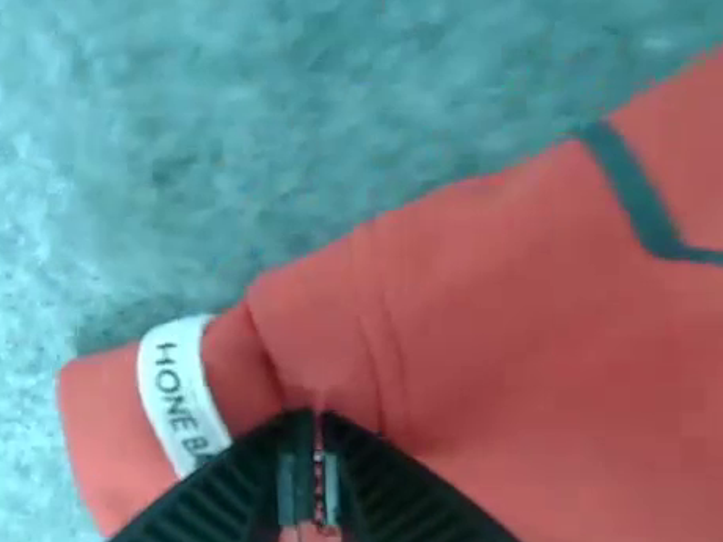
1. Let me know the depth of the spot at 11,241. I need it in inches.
4.4 inches
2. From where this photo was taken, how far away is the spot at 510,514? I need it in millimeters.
115 millimeters
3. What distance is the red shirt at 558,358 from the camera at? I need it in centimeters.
10.9 centimeters
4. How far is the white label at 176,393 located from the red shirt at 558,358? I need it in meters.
0.059 meters
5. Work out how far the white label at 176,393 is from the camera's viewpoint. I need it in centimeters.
10.9 centimeters
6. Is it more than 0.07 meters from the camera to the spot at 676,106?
yep
